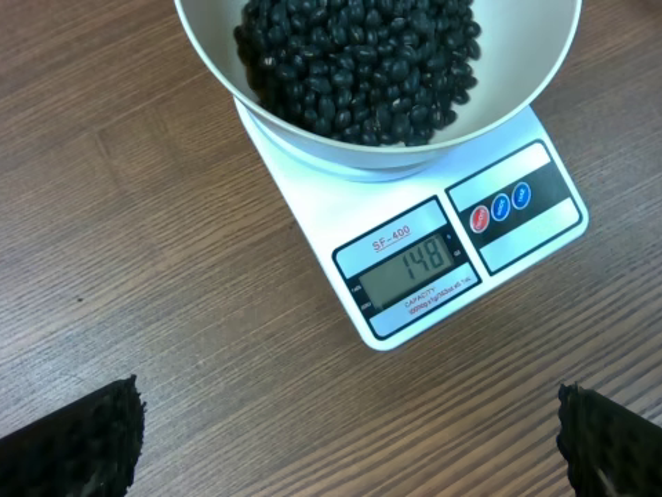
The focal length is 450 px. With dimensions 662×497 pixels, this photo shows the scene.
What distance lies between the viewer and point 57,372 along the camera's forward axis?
252mm

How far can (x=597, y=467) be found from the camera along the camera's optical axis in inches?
3.25

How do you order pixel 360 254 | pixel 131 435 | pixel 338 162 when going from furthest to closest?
pixel 360 254 → pixel 338 162 → pixel 131 435

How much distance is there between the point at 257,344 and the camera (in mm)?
256

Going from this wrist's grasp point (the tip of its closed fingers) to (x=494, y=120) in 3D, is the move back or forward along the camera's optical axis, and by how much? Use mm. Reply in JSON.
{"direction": "forward", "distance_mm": 87}

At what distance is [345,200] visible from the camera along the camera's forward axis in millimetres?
243

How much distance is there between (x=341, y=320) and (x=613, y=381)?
6.60 inches

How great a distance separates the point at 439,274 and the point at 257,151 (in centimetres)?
13.0

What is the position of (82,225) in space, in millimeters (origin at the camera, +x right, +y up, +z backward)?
(-141, 13, -265)

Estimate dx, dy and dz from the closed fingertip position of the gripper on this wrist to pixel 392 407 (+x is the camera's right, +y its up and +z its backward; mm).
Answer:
(29, -56, -156)

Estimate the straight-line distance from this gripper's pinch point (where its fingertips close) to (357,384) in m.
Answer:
0.164

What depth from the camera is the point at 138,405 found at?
3.80 inches

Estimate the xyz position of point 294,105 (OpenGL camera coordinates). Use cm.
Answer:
(-1.7, 7.0, -22.1)

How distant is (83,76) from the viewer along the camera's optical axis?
27.8 centimetres

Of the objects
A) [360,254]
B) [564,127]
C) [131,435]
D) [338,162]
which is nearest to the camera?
[131,435]

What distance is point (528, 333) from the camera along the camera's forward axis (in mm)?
259

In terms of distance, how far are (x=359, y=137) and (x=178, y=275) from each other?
0.128 m

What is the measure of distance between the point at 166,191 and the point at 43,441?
8.46 inches

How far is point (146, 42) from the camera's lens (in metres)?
0.282

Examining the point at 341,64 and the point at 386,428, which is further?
the point at 386,428

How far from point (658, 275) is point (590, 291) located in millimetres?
47

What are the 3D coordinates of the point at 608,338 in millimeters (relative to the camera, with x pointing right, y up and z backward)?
(169, -55, -259)

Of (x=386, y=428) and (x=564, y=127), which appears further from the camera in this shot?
(x=564, y=127)

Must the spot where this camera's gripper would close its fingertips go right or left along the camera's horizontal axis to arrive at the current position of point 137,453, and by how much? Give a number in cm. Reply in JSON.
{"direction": "left", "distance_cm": 4.7}

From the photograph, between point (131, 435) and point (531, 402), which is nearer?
point (131, 435)

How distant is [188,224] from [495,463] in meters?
0.224

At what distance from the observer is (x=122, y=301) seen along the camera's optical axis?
0.258m
